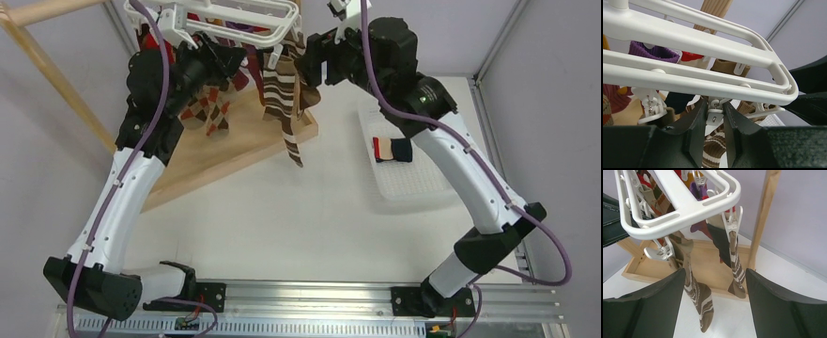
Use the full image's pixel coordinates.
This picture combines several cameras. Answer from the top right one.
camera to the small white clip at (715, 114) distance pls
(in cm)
approximately 13.0 cm

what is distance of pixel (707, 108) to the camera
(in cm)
approximately 13.6 cm

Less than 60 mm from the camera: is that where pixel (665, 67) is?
no

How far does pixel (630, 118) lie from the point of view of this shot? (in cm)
approximately 46.9 cm

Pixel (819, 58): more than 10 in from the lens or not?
yes

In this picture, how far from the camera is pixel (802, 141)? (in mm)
approximately 32 mm

